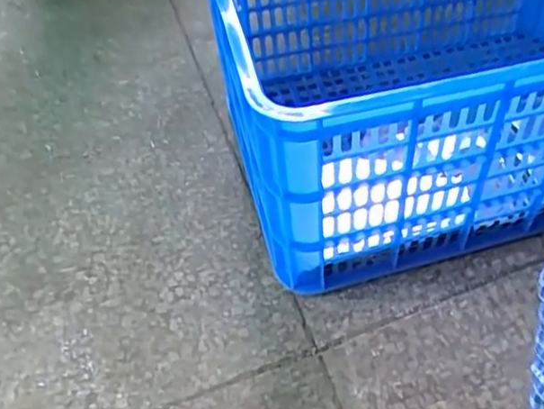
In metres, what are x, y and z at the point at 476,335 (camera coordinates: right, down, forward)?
(0.201, 0.129, 0.593)

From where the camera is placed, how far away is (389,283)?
0.638m

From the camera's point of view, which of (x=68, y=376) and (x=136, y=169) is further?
(x=136, y=169)

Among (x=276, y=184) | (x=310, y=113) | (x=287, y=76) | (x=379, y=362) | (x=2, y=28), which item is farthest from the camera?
(x=2, y=28)

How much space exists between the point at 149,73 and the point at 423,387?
553 millimetres

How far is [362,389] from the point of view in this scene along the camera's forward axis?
22.58 inches

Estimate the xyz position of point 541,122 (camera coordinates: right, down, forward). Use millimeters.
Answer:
(235, -71, 511)

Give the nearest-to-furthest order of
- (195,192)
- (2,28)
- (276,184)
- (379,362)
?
(276,184) < (379,362) < (195,192) < (2,28)

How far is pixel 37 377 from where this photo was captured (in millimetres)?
614

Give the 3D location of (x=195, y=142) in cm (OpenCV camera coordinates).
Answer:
(-9.2, -7.6, 78.2)

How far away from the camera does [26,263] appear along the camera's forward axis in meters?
0.694

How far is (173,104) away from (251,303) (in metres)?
0.326

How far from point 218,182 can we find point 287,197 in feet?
0.796

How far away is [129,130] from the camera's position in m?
0.805

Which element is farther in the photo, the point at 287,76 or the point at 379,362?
the point at 287,76

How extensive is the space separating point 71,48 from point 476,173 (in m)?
0.626

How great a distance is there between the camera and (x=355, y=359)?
0.594 meters

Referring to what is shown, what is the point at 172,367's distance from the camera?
0.609 metres

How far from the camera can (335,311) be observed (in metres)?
0.629

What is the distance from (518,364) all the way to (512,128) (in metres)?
0.230

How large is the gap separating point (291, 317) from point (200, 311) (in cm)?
9.1

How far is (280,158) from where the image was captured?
1.553 feet
